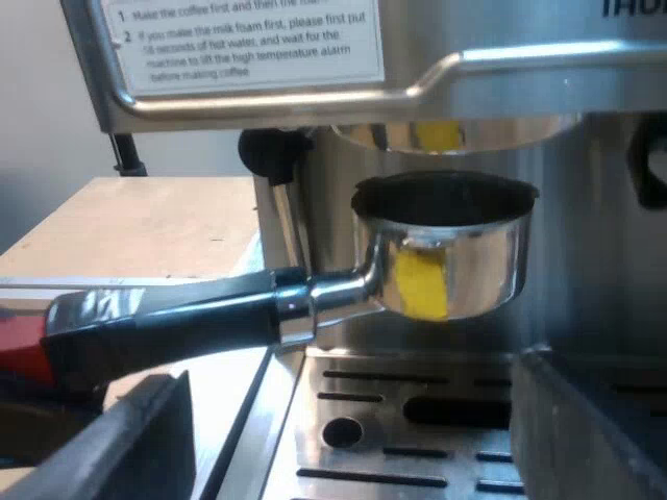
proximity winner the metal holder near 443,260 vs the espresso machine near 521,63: The espresso machine.
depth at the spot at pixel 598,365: 32 cm.
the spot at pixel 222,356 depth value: 37 cm.
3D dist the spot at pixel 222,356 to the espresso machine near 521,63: 26 cm.
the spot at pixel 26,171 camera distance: 145 cm.
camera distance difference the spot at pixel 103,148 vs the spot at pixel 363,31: 123 cm.
